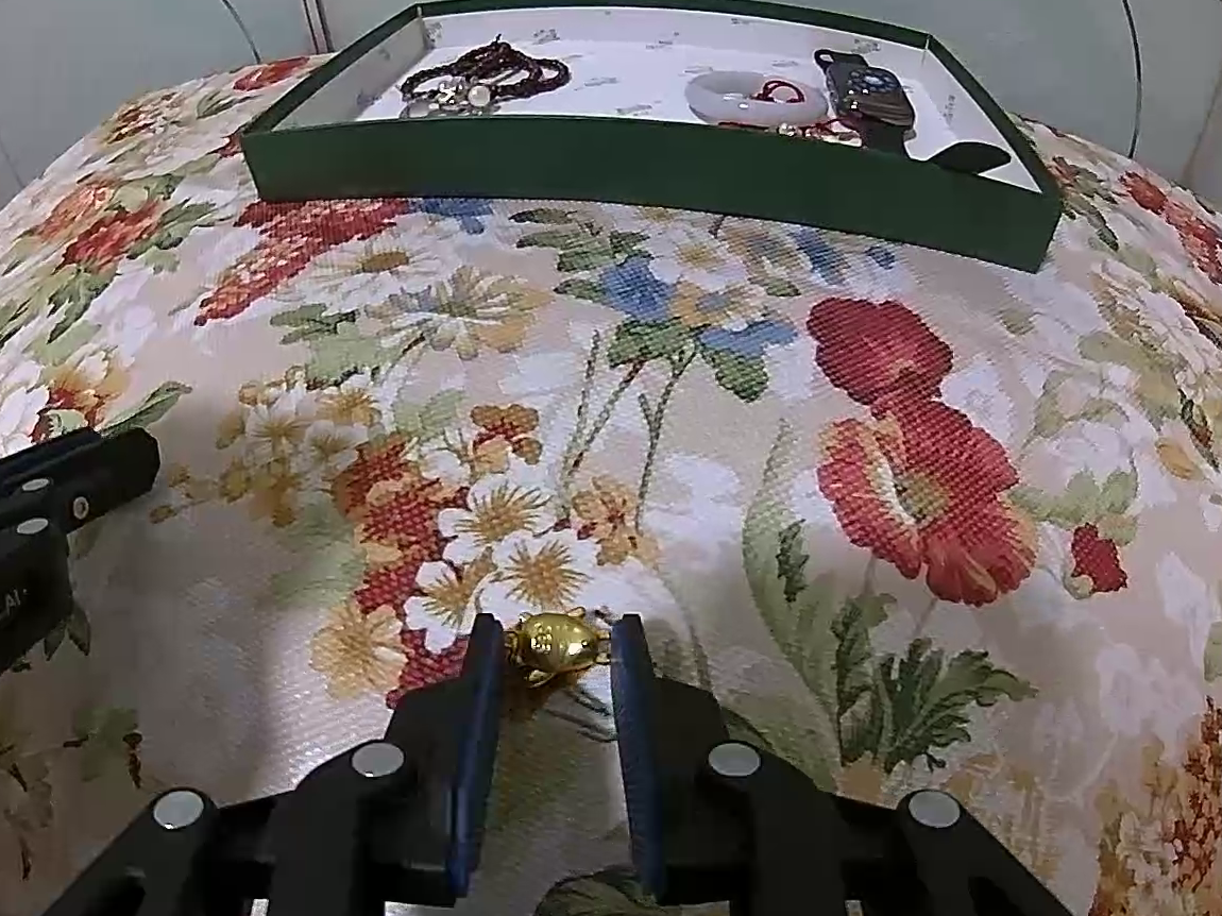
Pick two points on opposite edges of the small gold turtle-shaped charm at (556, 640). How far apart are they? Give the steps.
True span: about 1.3 cm
Opposite edges: (546, 613), (569, 674)
Span in pixels = sqrt((569 - 546)^2 + (674 - 613)^2) = 65 px
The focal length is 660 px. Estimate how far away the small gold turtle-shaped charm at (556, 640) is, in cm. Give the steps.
Distance from the camera = focal length * true span / span in pixels = 660 * 1.3 / 65 = 13.2 cm
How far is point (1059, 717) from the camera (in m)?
0.107
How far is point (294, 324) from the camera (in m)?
0.198
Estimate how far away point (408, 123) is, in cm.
20.8
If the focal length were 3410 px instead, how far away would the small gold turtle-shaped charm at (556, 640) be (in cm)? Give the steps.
Distance from the camera = focal length * true span / span in pixels = 3410 * 1.3 / 65 = 68.2 cm
